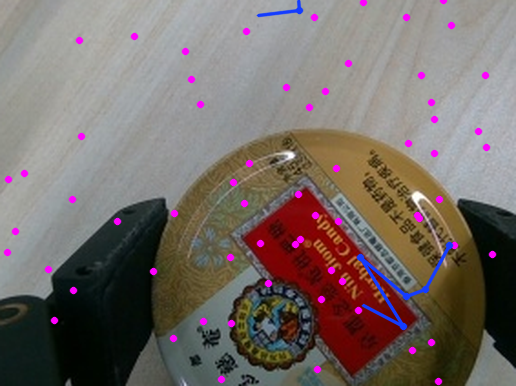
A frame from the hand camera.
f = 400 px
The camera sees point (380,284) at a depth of 0.07 m.
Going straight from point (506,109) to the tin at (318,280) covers 0.08 m.
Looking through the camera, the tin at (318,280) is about 0.07 m away.
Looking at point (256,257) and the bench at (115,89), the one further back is the bench at (115,89).
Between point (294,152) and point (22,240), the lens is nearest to point (294,152).
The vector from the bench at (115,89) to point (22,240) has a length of 0.05 m.
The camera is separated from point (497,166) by 0.11 m.
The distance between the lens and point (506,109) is 0.11 m.
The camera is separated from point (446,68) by 0.12 m.
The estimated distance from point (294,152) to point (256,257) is 0.02 m.
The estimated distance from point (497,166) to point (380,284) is 0.07 m.
